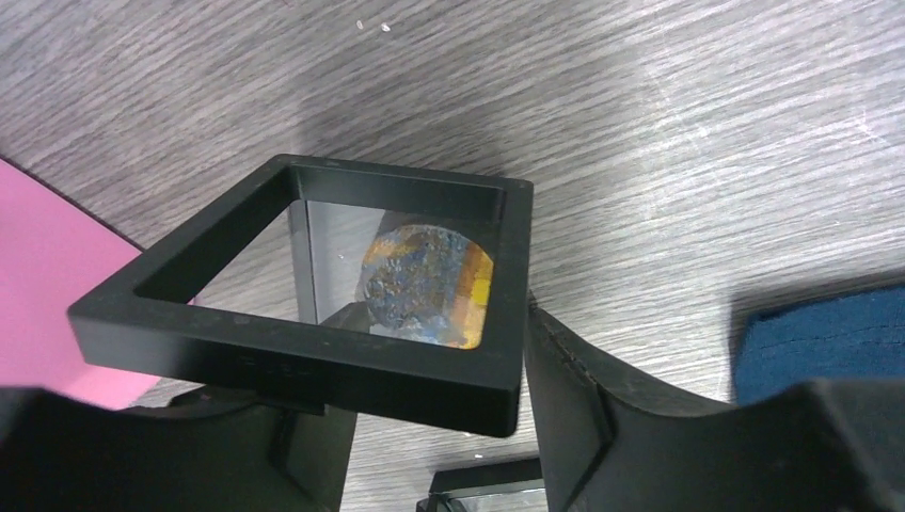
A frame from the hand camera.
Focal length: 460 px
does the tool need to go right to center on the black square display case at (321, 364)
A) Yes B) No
B
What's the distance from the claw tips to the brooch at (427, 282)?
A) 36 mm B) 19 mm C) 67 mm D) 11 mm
A
